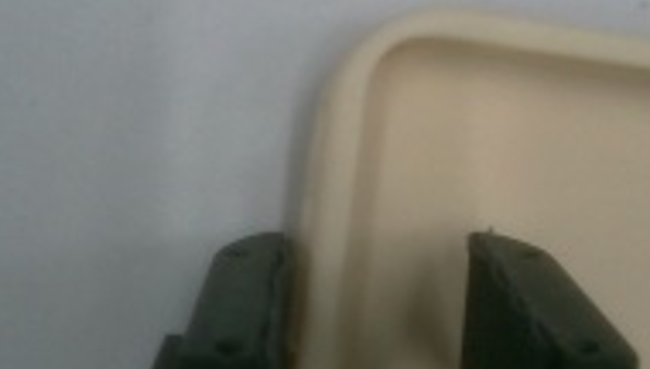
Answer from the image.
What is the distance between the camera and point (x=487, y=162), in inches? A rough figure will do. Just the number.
4
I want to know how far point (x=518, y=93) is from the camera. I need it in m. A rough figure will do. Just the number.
0.11
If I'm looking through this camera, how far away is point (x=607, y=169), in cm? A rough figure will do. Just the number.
12
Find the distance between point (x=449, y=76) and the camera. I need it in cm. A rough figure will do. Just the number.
11
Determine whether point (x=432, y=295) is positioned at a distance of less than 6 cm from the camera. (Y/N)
N
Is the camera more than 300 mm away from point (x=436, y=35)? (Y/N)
N
